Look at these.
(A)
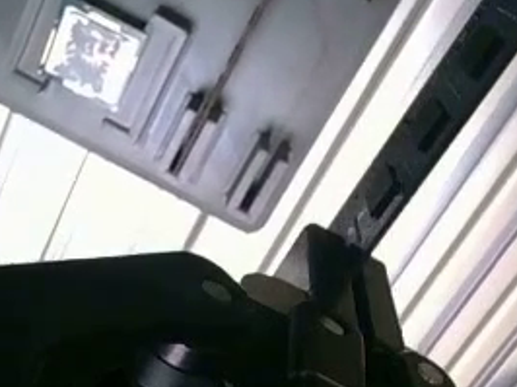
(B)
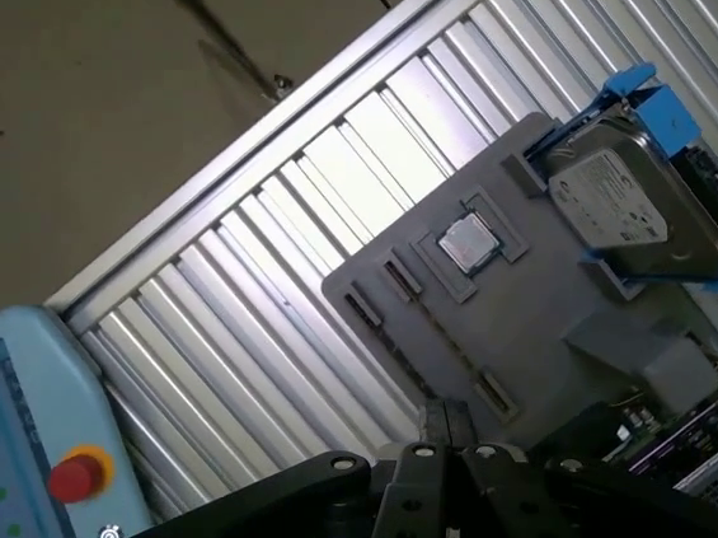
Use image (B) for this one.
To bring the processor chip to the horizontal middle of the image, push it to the left.
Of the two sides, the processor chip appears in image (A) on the left.
